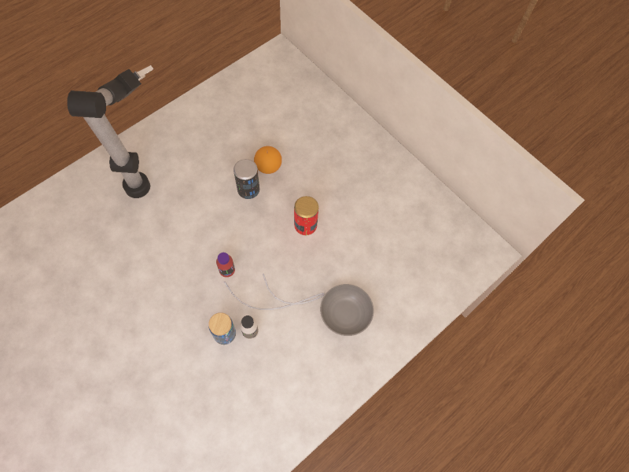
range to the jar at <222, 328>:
1.36 meters
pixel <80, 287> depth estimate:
1.50 meters
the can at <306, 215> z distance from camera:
1.47 meters
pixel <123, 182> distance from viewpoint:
1.60 meters
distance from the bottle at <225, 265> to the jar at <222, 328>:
0.18 meters
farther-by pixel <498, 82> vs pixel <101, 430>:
1.28 meters
